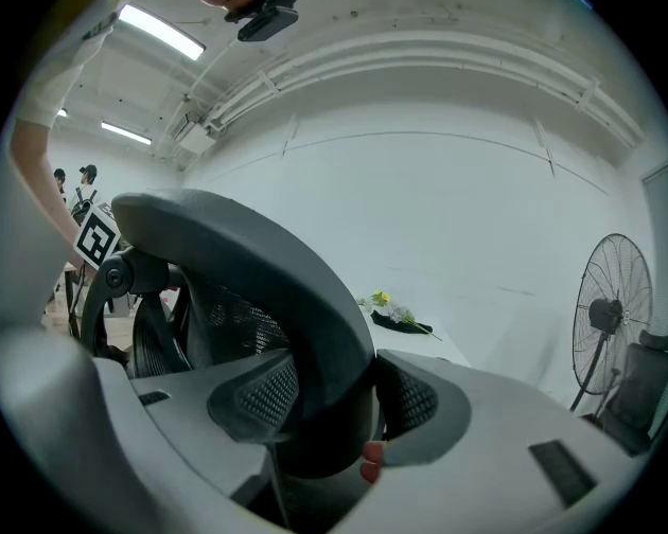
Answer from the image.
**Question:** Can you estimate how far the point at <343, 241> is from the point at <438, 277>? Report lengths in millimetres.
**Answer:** Close to 764 mm.

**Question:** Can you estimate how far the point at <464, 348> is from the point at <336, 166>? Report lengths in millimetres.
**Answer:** Close to 1841 mm.

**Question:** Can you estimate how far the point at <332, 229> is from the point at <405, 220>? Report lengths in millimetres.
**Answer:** Close to 589 mm.

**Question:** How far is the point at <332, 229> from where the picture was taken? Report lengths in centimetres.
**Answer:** It's roughly 132.5 cm from the lens.

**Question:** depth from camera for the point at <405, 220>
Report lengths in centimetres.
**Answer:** The point at <405, 220> sits about 110.0 cm away.

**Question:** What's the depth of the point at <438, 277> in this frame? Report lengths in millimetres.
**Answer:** 983 mm.

